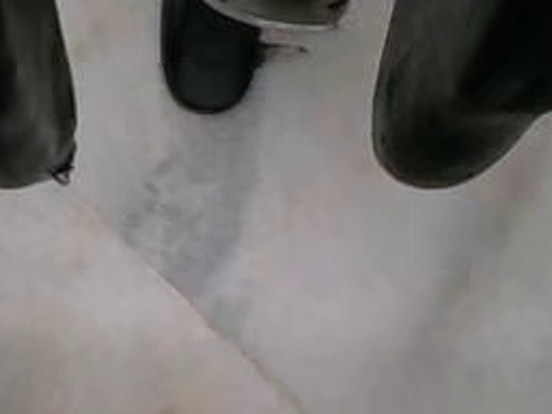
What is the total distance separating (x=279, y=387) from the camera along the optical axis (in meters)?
0.63

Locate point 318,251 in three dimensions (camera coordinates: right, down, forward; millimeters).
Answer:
(30, 32, 634)

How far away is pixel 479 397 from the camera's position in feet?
2.13

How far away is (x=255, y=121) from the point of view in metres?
0.63

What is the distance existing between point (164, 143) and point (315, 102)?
0.11 meters

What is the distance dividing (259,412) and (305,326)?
70 millimetres

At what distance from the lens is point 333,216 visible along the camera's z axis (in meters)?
0.64

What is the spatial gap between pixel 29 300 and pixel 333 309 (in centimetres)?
21.7

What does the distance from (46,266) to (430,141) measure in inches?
21.24

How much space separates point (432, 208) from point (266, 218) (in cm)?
12.2

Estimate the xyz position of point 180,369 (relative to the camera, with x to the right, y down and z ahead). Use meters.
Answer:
(-0.068, 0.116, 0.615)

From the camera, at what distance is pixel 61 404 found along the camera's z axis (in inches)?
23.64

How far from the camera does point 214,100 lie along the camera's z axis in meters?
0.61

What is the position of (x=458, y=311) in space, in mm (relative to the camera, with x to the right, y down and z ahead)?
(132, 77, 650)

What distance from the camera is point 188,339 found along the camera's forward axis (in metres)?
0.62

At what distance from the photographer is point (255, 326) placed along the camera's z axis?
0.62 m

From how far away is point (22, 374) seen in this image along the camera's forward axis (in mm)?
597
